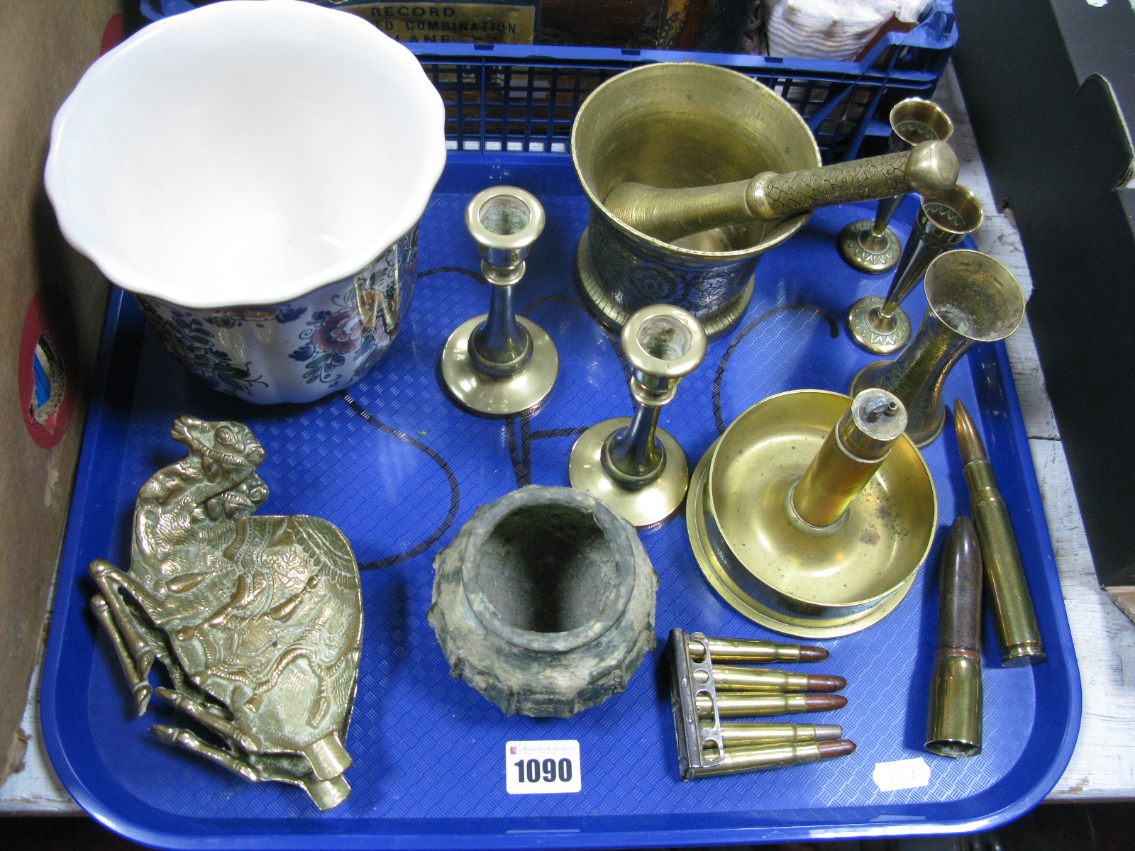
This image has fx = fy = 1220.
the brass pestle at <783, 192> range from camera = 58.3 cm
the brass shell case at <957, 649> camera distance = 60.0 cm
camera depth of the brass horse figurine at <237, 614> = 58.5 cm
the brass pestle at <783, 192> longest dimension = 16.9 cm
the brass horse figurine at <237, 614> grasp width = 12.0 cm
